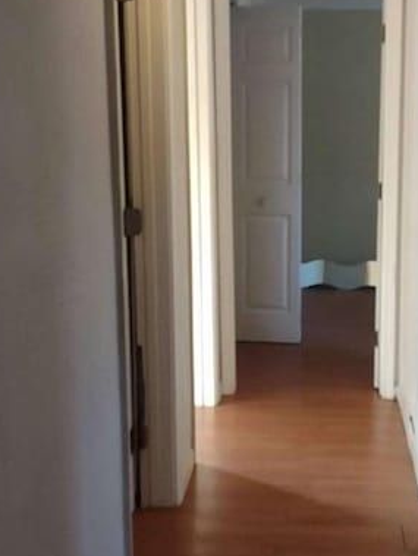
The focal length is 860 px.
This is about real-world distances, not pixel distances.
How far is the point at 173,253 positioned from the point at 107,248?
905mm

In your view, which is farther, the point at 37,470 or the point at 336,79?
the point at 336,79

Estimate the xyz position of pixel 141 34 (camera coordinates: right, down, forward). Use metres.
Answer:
(-0.22, -0.81, 2.88)

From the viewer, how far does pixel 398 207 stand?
4180mm

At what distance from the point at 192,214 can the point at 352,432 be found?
1.27 m

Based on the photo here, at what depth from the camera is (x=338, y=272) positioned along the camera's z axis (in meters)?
7.25

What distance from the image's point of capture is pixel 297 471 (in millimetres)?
3541

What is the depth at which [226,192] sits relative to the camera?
426cm

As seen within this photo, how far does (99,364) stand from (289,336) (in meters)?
3.39

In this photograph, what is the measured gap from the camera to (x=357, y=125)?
7119 millimetres

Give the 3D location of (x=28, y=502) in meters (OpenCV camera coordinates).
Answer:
(-0.33, 0.42, 1.65)

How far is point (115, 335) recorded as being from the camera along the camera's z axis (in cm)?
229

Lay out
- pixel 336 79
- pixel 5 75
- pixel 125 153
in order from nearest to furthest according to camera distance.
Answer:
pixel 5 75 → pixel 125 153 → pixel 336 79

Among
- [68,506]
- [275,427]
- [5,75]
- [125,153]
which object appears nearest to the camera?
[5,75]

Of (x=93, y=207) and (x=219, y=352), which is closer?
(x=93, y=207)

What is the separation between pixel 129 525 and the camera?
2.42 m

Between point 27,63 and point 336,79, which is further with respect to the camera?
point 336,79

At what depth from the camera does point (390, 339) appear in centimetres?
439

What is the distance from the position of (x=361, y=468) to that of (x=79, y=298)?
197cm

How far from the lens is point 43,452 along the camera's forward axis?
1.73m

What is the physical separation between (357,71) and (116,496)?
5493 millimetres

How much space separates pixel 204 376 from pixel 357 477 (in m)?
1.13

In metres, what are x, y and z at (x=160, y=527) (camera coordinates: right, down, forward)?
(-0.17, 0.89, 3.11)
